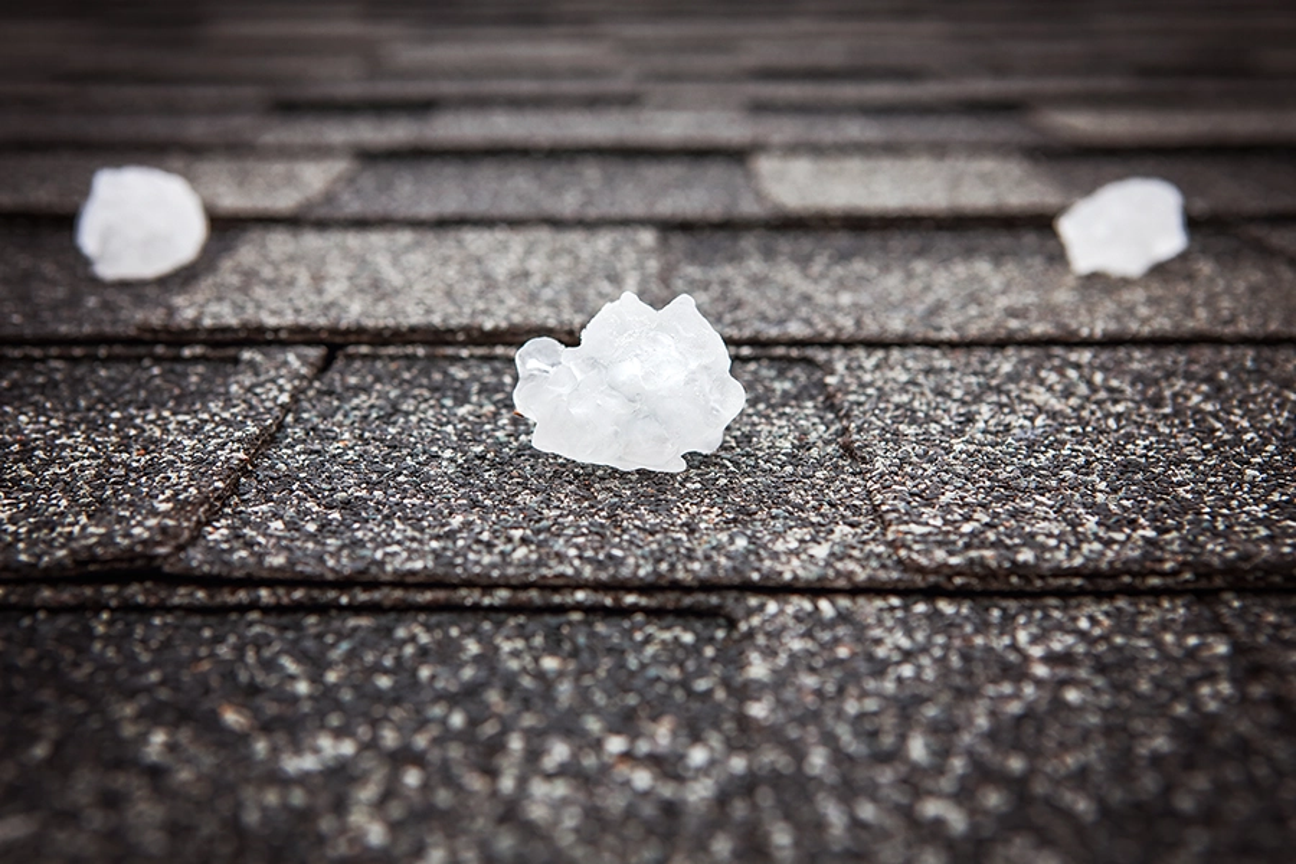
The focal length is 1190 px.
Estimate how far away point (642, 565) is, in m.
0.25
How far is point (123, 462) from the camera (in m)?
0.28
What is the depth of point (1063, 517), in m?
0.26
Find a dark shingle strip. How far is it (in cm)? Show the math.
Position in the image: (533, 507)
Opposite edges: (245, 484), (867, 501)
Apparent size = √((867 - 245)² + (501 - 484)²) = 622 px
Actual size ≈ 14.0 cm
Distance from the camera = focal length × actual size / apparent size = 1190 × 14.0 / 622 = 26.8 cm
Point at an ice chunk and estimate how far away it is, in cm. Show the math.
Position in the image: (631, 388)
Opposite edges: (513, 399), (740, 385)
Apparent size = √((740 - 513)² + (399 - 385)²) = 227 px
Actual size ≈ 5.4 cm
Distance from the camera = focal length × actual size / apparent size = 1190 × 5.4 / 227 = 28.3 cm
